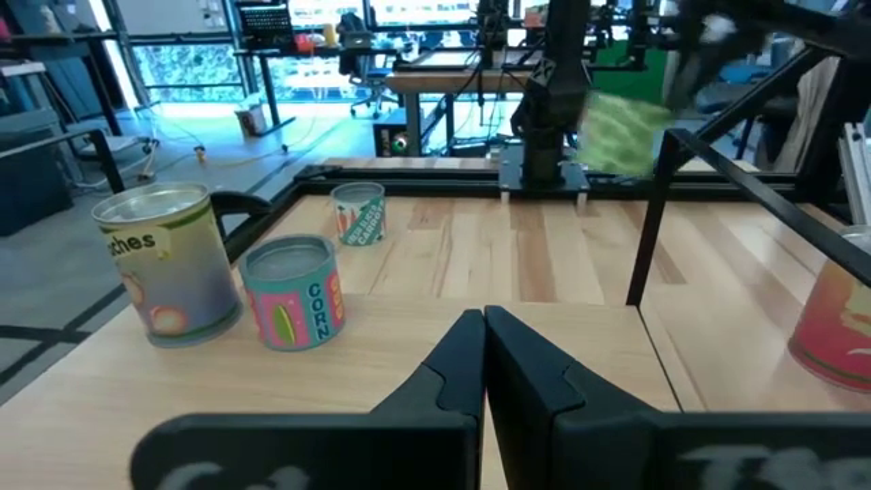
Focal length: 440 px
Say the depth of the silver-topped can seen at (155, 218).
26.5 cm
